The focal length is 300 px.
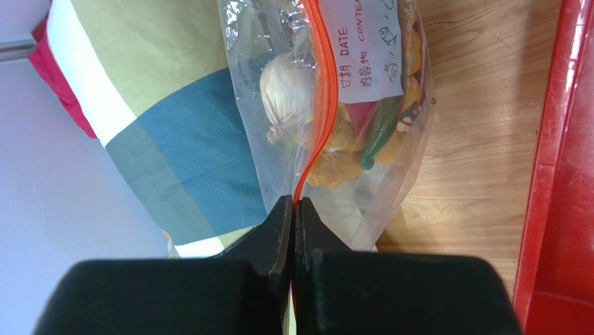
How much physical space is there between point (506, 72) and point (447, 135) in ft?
0.259

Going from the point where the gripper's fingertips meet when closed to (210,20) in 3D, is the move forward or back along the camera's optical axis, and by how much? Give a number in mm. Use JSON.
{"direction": "forward", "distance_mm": 145}

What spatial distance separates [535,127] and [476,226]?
0.432ft

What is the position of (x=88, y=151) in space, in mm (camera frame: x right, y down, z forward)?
(-529, -35, 769)

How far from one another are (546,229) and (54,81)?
90.4 cm

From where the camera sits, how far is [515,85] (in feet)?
0.891

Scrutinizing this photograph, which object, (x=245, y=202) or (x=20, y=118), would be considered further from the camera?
(x=20, y=118)

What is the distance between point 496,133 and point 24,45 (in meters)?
0.930

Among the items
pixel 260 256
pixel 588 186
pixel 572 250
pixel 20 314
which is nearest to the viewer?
pixel 260 256

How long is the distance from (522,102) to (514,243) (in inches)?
6.45

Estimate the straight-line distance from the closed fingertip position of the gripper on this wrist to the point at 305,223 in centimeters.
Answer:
4.5

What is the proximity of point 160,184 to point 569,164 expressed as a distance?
42.7cm

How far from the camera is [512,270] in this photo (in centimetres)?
35.4

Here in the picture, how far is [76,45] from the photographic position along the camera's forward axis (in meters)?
0.336

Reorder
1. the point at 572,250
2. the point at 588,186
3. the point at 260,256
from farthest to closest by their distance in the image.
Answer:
the point at 572,250, the point at 588,186, the point at 260,256

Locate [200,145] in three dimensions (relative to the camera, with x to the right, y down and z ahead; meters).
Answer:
(-0.098, -0.021, 0.314)

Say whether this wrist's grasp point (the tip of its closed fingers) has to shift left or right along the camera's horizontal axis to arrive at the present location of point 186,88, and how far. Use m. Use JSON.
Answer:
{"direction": "left", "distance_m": 0.105}

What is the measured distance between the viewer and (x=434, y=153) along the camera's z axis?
0.339 metres

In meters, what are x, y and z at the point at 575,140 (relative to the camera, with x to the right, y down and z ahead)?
(0.250, -0.022, 0.264)

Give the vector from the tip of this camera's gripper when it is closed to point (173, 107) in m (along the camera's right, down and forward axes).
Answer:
(-0.121, -0.077, 0.154)

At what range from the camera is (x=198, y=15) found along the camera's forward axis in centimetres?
29.0

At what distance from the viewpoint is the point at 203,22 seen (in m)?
0.292

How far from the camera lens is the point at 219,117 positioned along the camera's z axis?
0.301 m

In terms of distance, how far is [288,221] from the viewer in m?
0.107

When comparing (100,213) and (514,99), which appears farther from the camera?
(100,213)

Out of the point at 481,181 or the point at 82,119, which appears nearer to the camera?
the point at 481,181

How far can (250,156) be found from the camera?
31.3 cm
